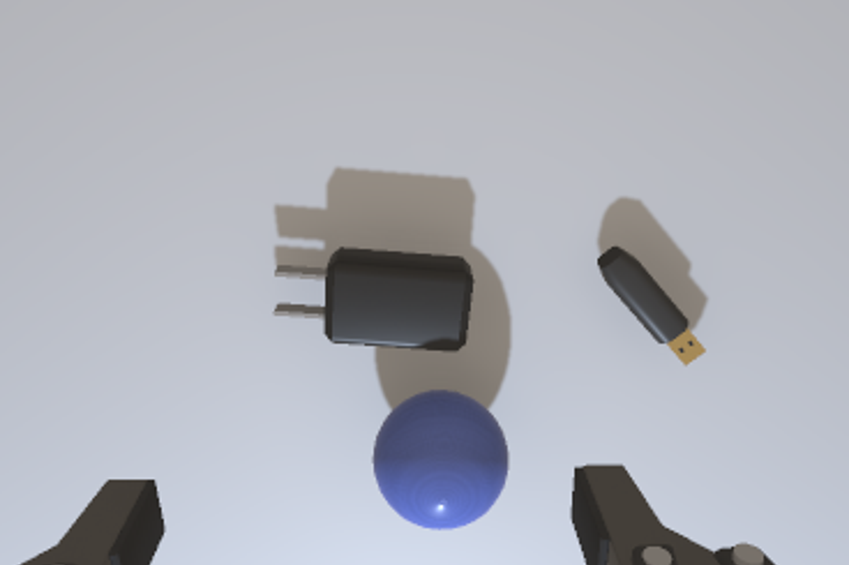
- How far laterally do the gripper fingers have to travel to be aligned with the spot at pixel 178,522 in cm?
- 7.5 centimetres to the left
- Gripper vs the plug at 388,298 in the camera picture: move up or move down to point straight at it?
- up
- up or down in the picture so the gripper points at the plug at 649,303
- up
